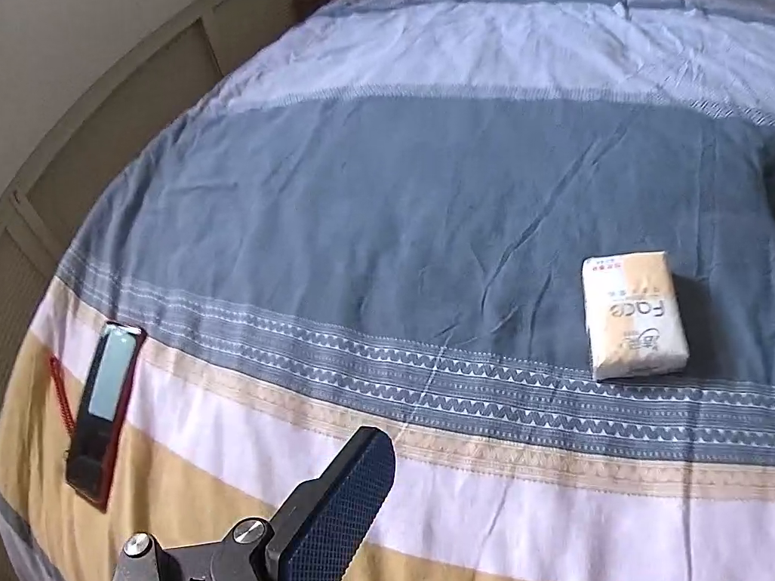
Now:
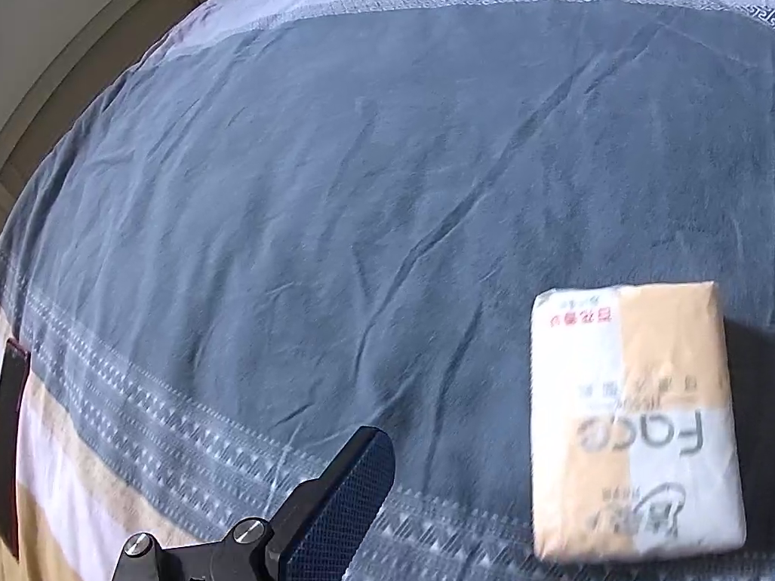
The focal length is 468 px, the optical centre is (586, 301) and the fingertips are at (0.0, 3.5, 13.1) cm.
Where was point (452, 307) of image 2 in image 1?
[534, 274]
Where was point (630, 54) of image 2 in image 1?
[616, 139]
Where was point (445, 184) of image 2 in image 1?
[519, 214]
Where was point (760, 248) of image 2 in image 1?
[689, 242]
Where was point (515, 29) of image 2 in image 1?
[541, 120]
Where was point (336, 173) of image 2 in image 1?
[447, 207]
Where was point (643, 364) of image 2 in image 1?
[635, 282]
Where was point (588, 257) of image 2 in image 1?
[603, 249]
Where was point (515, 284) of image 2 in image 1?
[567, 263]
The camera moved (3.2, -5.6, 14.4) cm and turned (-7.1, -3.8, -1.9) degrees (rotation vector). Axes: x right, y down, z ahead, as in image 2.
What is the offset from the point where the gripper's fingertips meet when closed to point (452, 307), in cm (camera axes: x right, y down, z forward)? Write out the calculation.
In image 1: (534, 274)
Lens distortion: small
Corrected for the turn = (534, 274) rotated by (7.1, 3.8, 1.9) degrees = (567, 214)
Disparity in x = 567 − 452 = 115 px
Pixels from centre = 567 − 586 = -19 px
Depth = (focal length × move right − pixels from centre × move ahead) / disparity = (468 × 3.2 − (-19) × 14.4) / 115 = (1497.6 − (-273.6)) / 115 = 1771.2 / 115 = 15.4 cm
Right of the camera = (x − centre x) × depth / focal length = (452 − 586) × 15.4 / 468 = -4.4 cm
Down from the camera = (y − centre y) × depth / focal length = (307 − 301) × 15.4 / 468 = 0.2 cm
From the fingertips = (right, down, depth) − fingertips = (-4.4, 0.2, 15.4) − (0.0, 3.5, 13.1) = (-4.4, -3.3, 2.3) cm
Between the fingers? no
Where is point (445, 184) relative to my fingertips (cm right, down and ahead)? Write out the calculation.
In image 1: (519, 214)
Lens distortion: small
Corrected for the turn = (519, 214) rotated by (7.1, 3.8, 1.9) degrees = (553, 151)
Disparity in x = 553 − 445 = 108 px
Pixels from centre = 553 − 586 = -33 px
Depth = (focal length × move right − pixels from centre × move ahead) / disparity = (468 × 3.2 − (-33) × 14.4) / 108 = (1497.6 − (-475.2)) / 108 = 1972.8 / 108 = 18.3 cm
Right of the camera ≈ -5.8 cm
Down from the camera ≈ -4.8 cm
From the fingertips = (right, down, depth) − fingertips = (-5.8, -4.8, 18.3) − (0.0, 3.5, 13.1) = (-5.8, -8.3, 5.2) cm
Between the fingers? no
